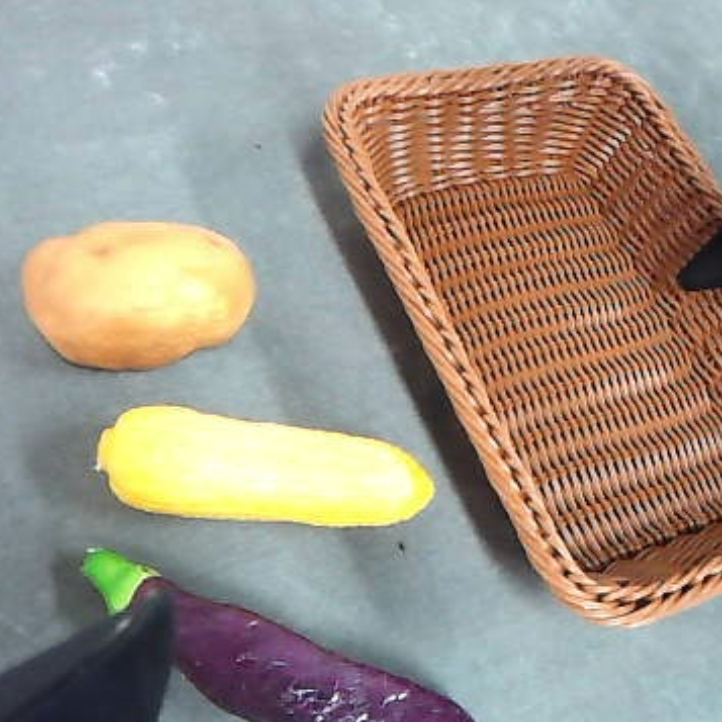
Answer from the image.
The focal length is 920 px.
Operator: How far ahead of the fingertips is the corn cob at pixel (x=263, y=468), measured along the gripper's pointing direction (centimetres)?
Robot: About 22.5 centimetres.
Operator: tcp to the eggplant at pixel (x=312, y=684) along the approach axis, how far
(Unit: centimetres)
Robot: It's 16.4 centimetres.
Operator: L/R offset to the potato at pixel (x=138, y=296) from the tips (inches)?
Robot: Maybe 5.6 inches left.
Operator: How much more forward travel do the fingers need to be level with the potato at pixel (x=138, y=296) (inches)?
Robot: Approximately 10.1 inches.
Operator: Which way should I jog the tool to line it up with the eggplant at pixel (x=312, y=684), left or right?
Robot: The answer is left.
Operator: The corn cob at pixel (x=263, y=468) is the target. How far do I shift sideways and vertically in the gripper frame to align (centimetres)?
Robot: Move 8.9 centimetres left and 7.1 centimetres down.
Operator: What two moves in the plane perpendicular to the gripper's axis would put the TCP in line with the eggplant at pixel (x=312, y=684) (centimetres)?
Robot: Go 6.3 centimetres left and 13.0 centimetres down.
